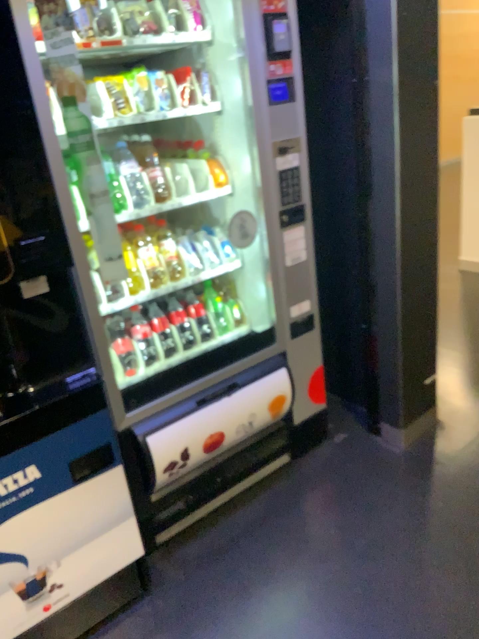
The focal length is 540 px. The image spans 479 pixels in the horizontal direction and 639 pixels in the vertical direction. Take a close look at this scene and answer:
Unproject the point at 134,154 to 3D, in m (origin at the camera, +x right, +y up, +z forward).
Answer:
(-0.35, 0.53, 1.79)

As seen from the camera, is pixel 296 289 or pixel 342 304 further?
pixel 342 304

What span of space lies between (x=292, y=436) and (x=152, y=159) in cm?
121

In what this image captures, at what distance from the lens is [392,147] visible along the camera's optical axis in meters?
1.78

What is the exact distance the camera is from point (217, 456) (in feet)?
6.21

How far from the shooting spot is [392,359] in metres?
2.01

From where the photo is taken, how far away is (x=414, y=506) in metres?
1.88

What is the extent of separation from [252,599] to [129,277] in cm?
109

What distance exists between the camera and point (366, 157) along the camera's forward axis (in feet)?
6.09

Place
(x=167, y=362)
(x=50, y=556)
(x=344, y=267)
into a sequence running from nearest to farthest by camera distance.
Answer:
(x=50, y=556) < (x=167, y=362) < (x=344, y=267)

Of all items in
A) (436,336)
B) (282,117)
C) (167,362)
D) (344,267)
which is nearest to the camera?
(282,117)

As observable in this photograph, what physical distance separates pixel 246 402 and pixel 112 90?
3.56 ft

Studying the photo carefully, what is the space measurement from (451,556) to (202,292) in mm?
1272

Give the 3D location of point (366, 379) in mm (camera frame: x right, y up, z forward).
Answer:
(546, -284, 2283)

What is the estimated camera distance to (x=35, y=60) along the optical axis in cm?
122

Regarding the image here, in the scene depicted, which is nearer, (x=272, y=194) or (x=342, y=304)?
(x=272, y=194)

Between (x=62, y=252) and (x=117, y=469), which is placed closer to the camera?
(x=62, y=252)

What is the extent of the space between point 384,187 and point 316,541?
1.21m

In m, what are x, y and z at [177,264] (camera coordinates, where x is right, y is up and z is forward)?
(-0.21, 0.17, 1.87)

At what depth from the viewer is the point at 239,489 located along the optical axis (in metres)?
2.02

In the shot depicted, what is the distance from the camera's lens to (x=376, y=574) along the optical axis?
64.5 inches

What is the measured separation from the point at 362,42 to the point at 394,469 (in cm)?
153

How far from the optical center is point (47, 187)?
122 centimetres
